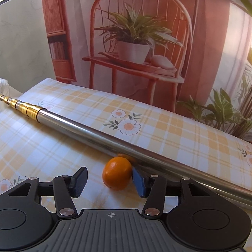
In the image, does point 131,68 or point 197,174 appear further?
point 131,68

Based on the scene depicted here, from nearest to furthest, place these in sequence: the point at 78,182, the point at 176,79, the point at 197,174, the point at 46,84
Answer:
the point at 78,182 < the point at 197,174 < the point at 46,84 < the point at 176,79

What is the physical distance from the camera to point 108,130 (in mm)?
243

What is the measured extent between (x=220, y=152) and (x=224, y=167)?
0.031m

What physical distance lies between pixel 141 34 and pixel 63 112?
15.79 inches

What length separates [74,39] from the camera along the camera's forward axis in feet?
1.867

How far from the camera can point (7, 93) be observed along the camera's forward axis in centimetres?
36.8

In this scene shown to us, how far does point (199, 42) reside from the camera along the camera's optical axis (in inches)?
14.91

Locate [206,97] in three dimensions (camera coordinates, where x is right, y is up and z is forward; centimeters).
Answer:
(31.3, 11.6, 49.1)

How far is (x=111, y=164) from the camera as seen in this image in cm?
16.0

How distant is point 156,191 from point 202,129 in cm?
23.2

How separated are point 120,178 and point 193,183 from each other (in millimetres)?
93

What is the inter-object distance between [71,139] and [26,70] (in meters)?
1.035

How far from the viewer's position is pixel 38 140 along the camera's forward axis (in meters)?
0.216

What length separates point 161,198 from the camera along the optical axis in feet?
0.223

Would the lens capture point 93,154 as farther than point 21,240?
Yes

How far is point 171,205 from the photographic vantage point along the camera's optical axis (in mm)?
146

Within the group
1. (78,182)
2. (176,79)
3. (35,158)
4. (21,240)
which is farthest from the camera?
(176,79)

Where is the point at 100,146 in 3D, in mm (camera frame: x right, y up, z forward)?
(-35, -29, 196)

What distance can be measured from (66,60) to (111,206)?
0.746 metres

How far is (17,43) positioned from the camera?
2.298 feet

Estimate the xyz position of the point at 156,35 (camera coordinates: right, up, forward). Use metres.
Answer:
(0.116, 0.317, 0.430)

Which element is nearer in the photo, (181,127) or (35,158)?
(35,158)
